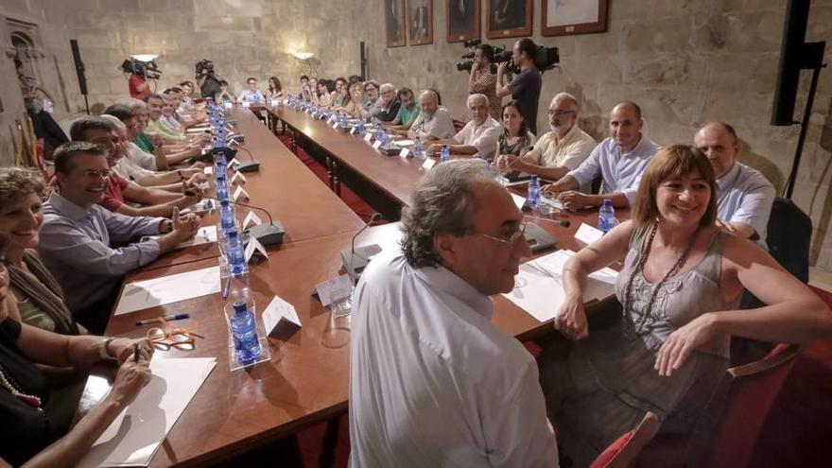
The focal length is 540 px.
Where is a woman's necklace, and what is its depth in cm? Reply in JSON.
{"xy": [655, 289], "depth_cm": 163.8}
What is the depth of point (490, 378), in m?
1.015
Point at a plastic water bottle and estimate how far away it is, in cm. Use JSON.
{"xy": [244, 333], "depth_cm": 149.8}
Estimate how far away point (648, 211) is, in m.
1.730
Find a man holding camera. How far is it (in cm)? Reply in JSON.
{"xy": [523, 81], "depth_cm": 431.6}
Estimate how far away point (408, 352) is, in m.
1.060
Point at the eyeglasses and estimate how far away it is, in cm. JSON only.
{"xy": [172, 337], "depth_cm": 156.4}
